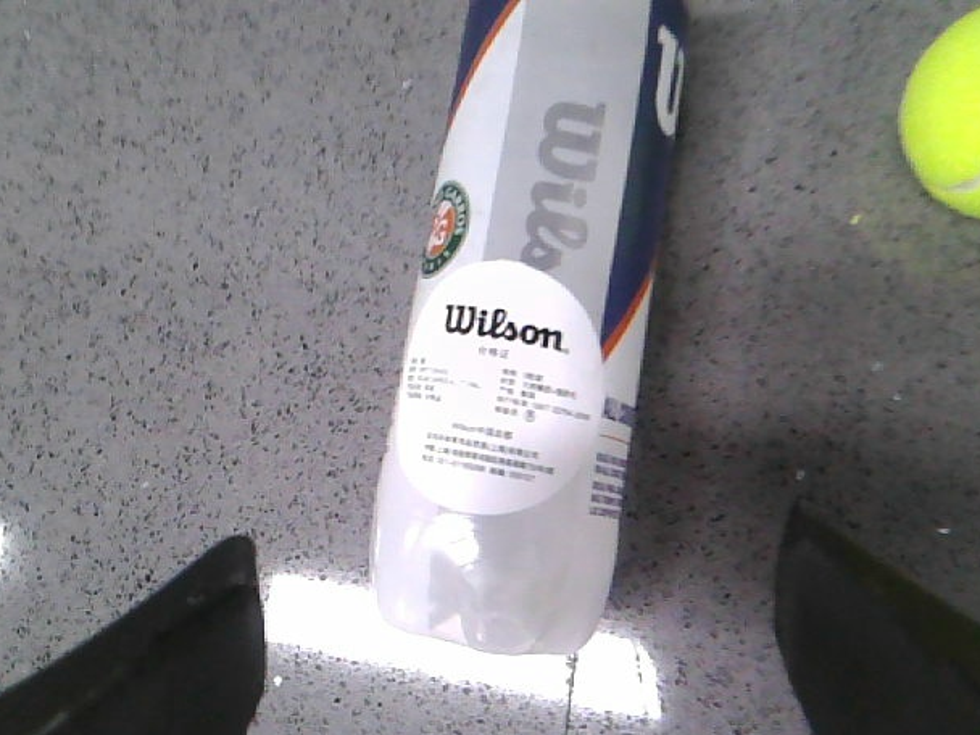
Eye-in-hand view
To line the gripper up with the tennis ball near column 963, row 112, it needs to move 11.6 centimetres to the right.
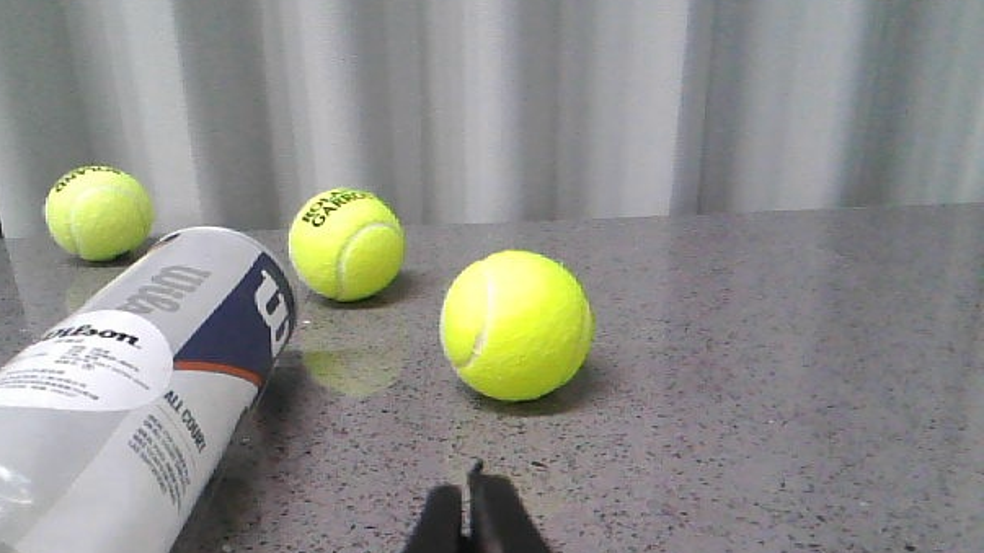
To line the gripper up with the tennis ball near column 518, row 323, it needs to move 2.2 centimetres to the right.
